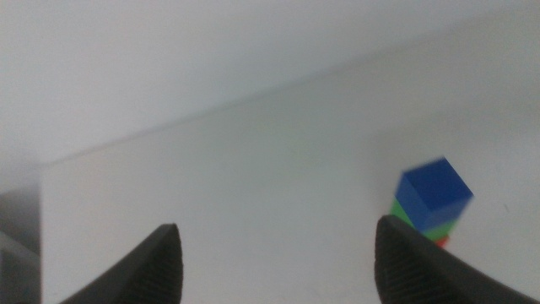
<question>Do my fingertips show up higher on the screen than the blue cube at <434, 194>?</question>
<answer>no</answer>
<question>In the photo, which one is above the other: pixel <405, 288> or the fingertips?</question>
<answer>the fingertips</answer>
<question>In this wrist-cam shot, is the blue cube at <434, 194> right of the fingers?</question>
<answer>yes</answer>
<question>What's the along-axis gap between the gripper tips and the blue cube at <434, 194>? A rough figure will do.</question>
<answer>roughly 24cm</answer>
